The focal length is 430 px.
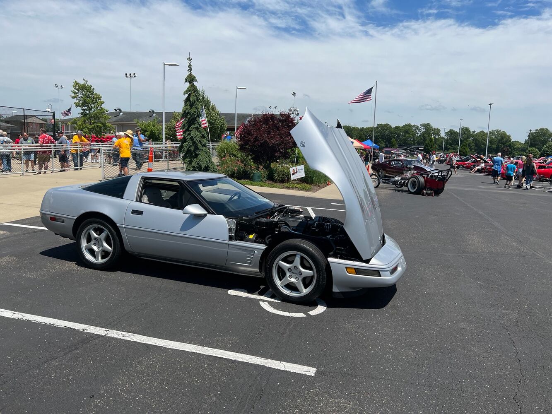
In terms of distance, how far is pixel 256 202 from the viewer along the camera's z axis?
590cm

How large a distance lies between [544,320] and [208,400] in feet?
12.1

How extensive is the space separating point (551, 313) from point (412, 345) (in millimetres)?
2026

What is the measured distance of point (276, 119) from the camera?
18.6 metres

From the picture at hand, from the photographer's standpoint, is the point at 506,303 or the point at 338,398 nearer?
the point at 338,398

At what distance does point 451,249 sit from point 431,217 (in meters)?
3.78

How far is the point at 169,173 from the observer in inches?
226

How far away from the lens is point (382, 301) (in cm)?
492

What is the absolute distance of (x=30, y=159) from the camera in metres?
16.1

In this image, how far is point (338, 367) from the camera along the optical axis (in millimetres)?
3447

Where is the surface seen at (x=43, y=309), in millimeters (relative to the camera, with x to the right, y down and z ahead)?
(-2344, 1037, 4348)

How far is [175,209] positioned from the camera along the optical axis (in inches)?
206

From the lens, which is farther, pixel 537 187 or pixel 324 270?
pixel 537 187

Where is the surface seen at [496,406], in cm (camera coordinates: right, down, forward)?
(152, 138, 299)

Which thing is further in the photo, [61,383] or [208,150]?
[208,150]

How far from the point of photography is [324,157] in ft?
14.8

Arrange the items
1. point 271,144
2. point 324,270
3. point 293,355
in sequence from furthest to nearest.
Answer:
1. point 271,144
2. point 324,270
3. point 293,355

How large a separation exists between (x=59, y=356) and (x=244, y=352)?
1.47 meters

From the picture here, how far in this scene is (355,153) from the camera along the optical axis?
547cm

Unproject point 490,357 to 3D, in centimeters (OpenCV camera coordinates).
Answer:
(184, 129, 369)

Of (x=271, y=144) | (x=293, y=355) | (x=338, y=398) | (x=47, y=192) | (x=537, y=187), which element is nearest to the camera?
(x=338, y=398)

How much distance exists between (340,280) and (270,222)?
1.09m

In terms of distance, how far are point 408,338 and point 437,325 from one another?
0.52 m
